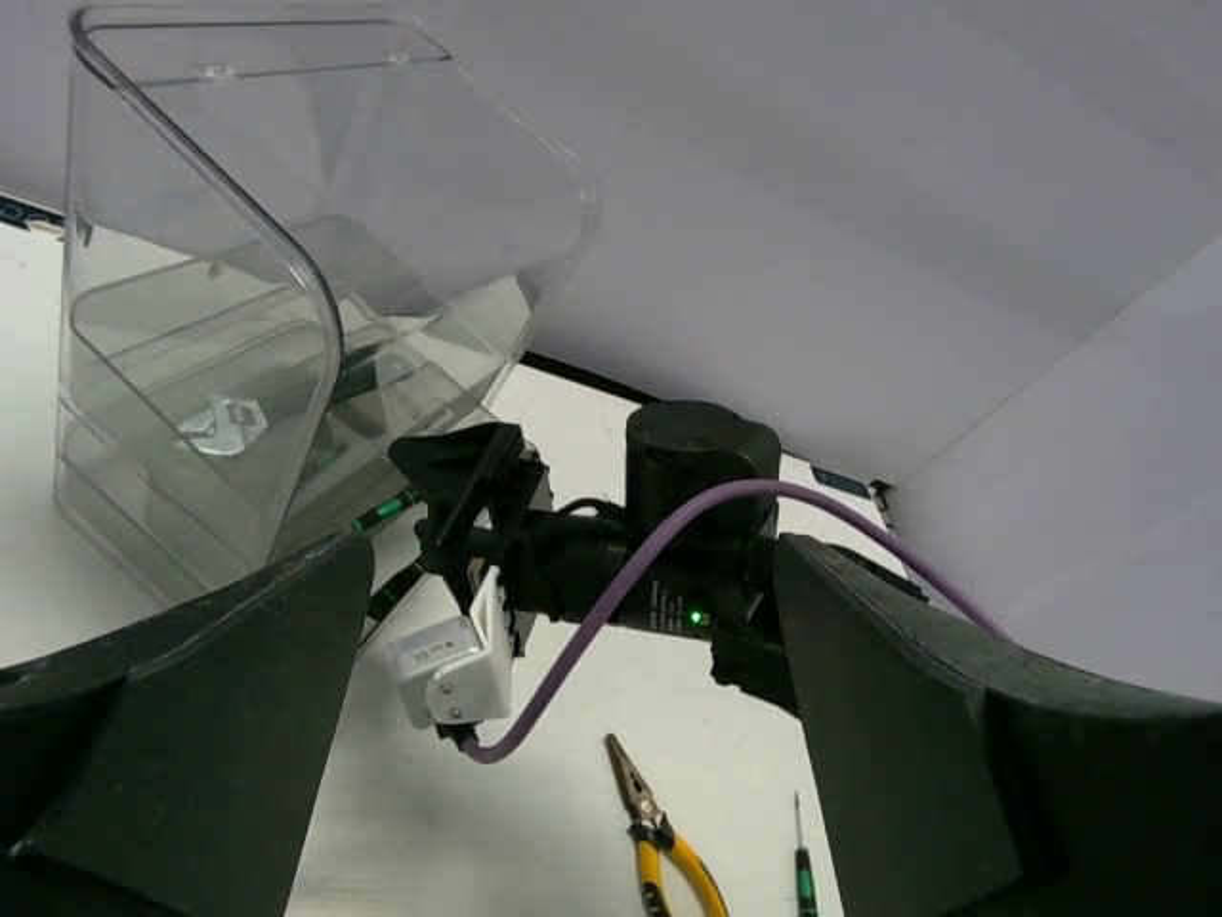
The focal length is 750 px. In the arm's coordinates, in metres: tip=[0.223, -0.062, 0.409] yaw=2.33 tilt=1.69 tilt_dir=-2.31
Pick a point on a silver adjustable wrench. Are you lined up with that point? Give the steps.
Silver adjustable wrench: pixel (226, 423)
Going straight down, the gripper lands: below the image
Gap right in the image ≈ -0.093 m
Gap up in the image ≈ 0.182 m
Image right, in the arm's axes = (cos(yaw), sin(yaw)) = (cos(2.33), sin(2.33)) = (-0.688, 0.725)
Image up, in the arm's axes = (-sin(yaw), cos(yaw)) = (-0.725, -0.688)
Move = gap right * image right + gap up * image up = -0.093 * (-0.688, 0.725) + 0.182 * (-0.725, -0.688) = (-0.068, -0.193) m
New position = tip + move = (0.223, -0.062) + (-0.068, -0.193) = (0.155, -0.255) m
Distance to move = sqrt((-0.068)^2 + (-0.193)^2) = 0.205 m
Lined up (within 0.02 m)? 0.205 >= 0.02, so no
